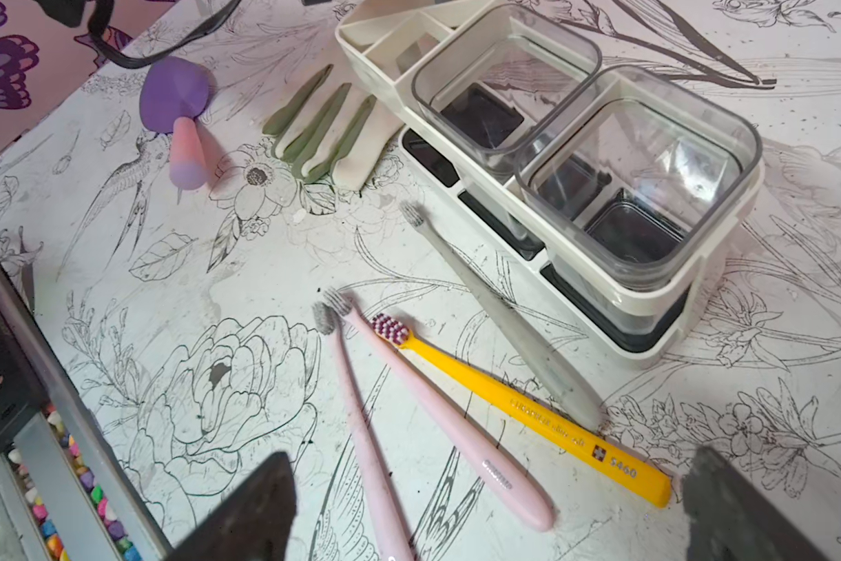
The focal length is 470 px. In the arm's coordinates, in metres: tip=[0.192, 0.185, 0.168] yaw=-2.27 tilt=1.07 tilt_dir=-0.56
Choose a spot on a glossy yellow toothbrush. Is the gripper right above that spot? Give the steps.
Glossy yellow toothbrush: pixel (527, 409)
Going straight down, the gripper lands at: (574, 520)
Gap right in the picture ≈ -0.019 m
Gap up in the picture ≈ 0.046 m
Picture right, in the arm's axes = (cos(yaw), sin(yaw)) = (cos(-2.27), sin(-2.27)) = (-0.644, -0.765)
Picture up, in the arm's axes = (-sin(yaw), cos(yaw)) = (0.765, -0.644)
Move = gap right * picture right + gap up * picture up = -0.019 * (-0.644, -0.765) + 0.046 * (0.765, -0.644) = (0.047, -0.015) m
Goal = tip + move = (0.192, 0.185) + (0.047, -0.015) = (0.239, 0.170) m
Length of the move = sqrt(0.047^2 + (-0.015)^2) = 0.049 m
Lined up (within 0.02 m)? 0.049 >= 0.02, so no
